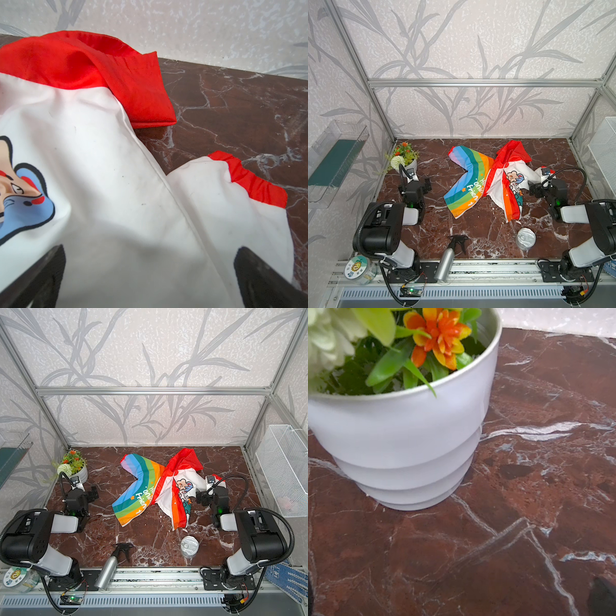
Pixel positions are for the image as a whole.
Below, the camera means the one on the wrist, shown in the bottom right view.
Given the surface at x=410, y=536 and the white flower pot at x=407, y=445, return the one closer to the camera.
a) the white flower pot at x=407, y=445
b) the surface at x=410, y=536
a) the white flower pot at x=407, y=445
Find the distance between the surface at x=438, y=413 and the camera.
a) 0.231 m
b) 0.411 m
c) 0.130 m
c) 0.130 m
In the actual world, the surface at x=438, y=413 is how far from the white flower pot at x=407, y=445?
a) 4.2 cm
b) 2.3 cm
b) 2.3 cm
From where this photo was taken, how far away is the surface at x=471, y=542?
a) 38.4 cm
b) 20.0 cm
b) 20.0 cm
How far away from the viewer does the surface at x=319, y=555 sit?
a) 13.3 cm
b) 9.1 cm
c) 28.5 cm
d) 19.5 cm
d) 19.5 cm
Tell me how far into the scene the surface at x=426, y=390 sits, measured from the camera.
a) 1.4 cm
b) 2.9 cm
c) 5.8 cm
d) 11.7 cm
d) 11.7 cm
